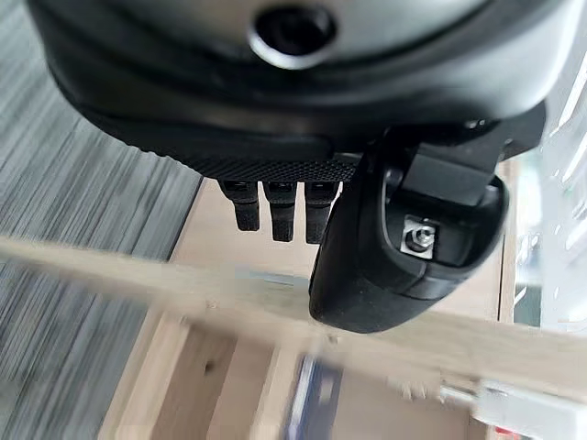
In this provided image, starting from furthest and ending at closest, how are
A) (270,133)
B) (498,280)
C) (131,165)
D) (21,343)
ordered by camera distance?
(131,165)
(21,343)
(498,280)
(270,133)

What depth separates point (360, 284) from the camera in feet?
0.229

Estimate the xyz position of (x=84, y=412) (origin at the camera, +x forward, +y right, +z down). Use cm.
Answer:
(66.6, -53.3, 43.4)

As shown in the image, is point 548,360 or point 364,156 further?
point 548,360

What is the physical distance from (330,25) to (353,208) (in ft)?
0.119

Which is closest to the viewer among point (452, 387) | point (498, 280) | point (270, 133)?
point (270, 133)

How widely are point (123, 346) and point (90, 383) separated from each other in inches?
3.86

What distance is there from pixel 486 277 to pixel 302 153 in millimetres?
512

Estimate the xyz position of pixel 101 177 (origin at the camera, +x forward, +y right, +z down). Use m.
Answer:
(0.677, -0.498, -0.131)

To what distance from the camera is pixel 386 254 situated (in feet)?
0.204

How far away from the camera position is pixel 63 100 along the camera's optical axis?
1.981 ft

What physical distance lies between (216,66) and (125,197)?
81.7 cm

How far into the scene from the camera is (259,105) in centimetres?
5.7

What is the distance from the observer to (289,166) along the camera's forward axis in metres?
0.091

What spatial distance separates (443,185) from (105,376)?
91.3 centimetres

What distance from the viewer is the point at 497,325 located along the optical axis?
130 millimetres

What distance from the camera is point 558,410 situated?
12.5 centimetres

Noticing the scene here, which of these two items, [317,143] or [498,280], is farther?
[498,280]

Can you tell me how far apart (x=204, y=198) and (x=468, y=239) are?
86.8cm

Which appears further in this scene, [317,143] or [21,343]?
[21,343]

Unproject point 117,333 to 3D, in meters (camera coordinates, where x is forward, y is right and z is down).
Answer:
(0.719, -0.485, 0.261)

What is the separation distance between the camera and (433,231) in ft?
0.209

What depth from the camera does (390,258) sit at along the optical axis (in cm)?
6.2
